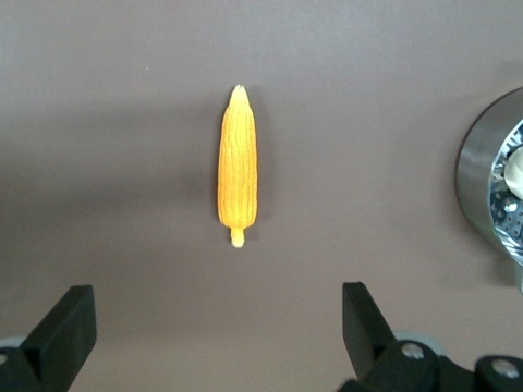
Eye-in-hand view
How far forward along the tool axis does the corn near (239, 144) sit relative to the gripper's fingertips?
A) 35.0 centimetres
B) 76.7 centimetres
A
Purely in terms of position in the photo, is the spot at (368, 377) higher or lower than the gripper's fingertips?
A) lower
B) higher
A
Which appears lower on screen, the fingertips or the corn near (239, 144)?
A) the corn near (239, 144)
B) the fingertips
B
